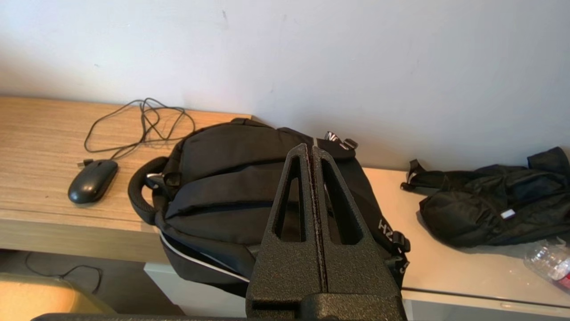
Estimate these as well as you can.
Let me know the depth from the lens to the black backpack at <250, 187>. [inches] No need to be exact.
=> ~18 inches
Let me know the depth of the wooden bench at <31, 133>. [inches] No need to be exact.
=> ~28 inches
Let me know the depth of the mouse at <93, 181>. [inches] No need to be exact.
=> ~23 inches
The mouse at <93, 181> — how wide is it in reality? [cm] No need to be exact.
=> ~7 centimetres
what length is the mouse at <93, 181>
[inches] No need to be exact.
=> ~4 inches
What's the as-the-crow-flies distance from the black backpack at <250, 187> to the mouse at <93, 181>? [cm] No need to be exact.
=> ~36 centimetres
